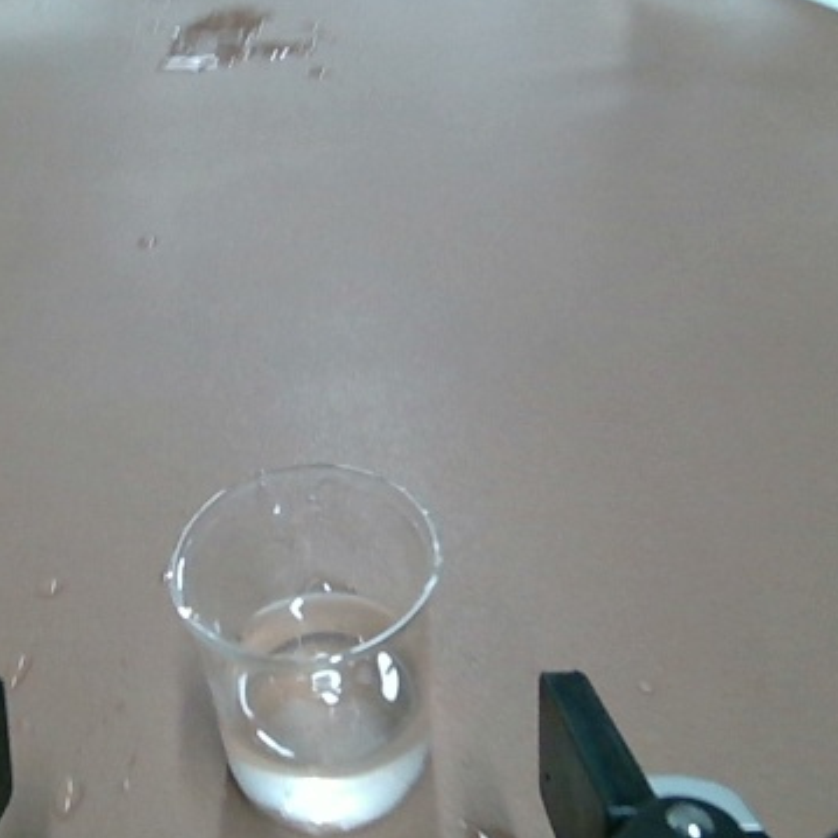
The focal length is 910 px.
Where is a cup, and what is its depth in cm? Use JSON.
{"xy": [302, 575], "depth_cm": 21.1}
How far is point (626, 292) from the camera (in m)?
0.342
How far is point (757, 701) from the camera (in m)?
0.199
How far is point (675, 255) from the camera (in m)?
0.363
